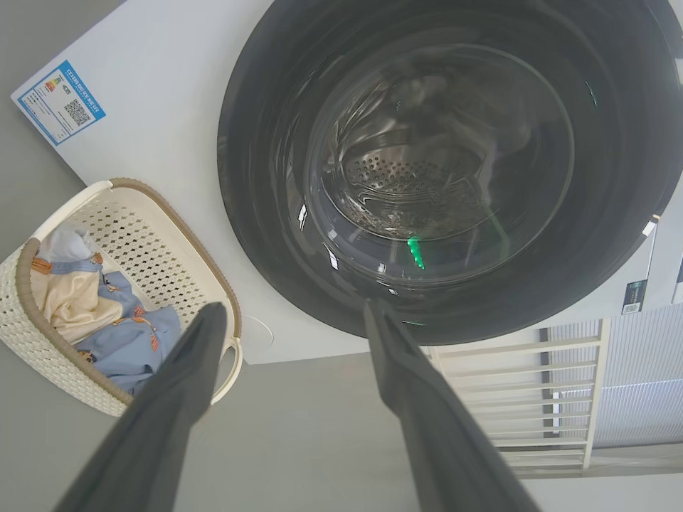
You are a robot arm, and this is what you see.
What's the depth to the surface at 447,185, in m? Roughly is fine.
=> 0.47 m.
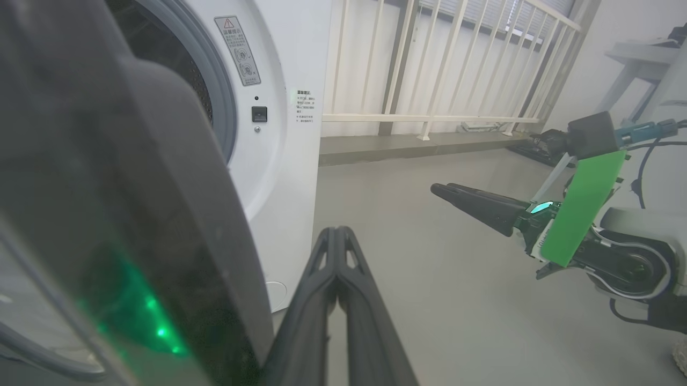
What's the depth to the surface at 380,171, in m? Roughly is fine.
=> 1.43 m.
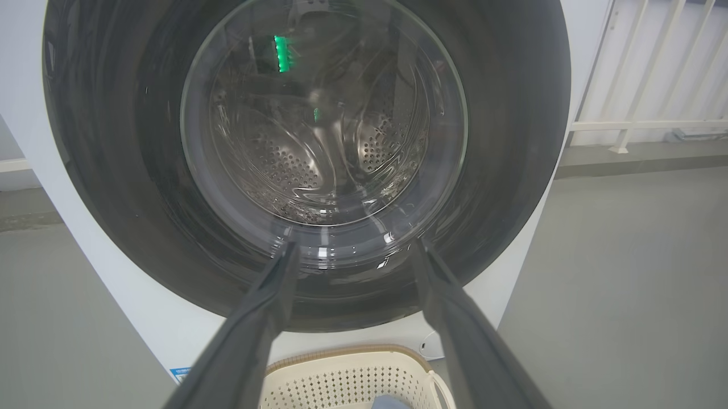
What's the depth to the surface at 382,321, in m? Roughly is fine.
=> 0.38 m.
